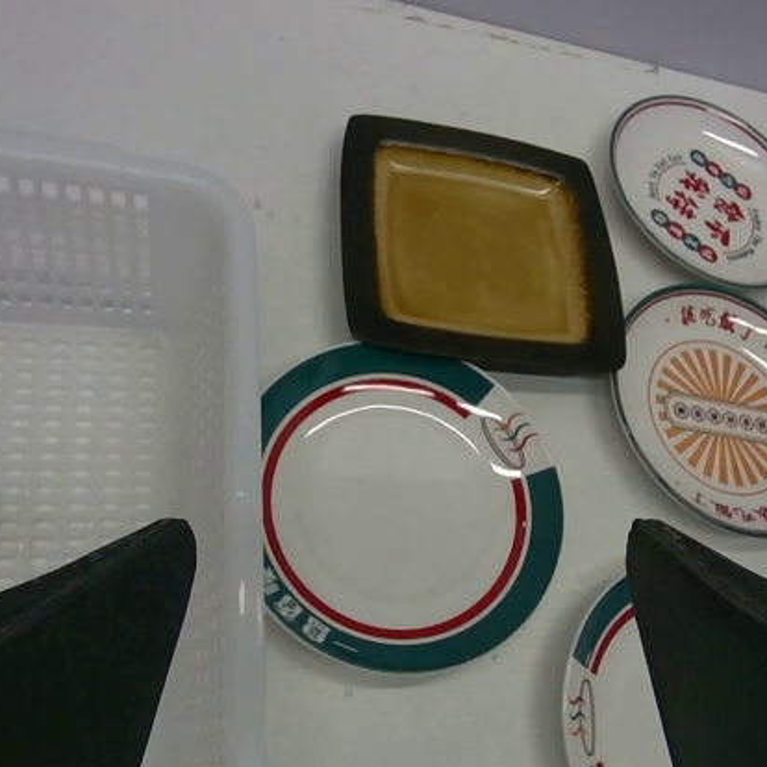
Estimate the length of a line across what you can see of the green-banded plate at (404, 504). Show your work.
Real span ≈ 19.0 cm
Opposite edges: (413, 356), (413, 671)
Apparent span = 671 − 356 = 315 px
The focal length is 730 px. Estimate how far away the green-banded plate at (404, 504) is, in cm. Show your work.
Distance from the camera = focal length × real span ÷ apparent span = 730 × 19.0 ÷ 315 = 44.0 cm
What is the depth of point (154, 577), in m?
0.130
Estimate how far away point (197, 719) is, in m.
0.293
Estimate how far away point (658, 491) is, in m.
0.481
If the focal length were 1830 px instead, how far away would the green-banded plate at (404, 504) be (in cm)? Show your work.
Distance from the camera = focal length × real span ÷ apparent span = 1830 × 19.0 ÷ 315 = 110.4 cm
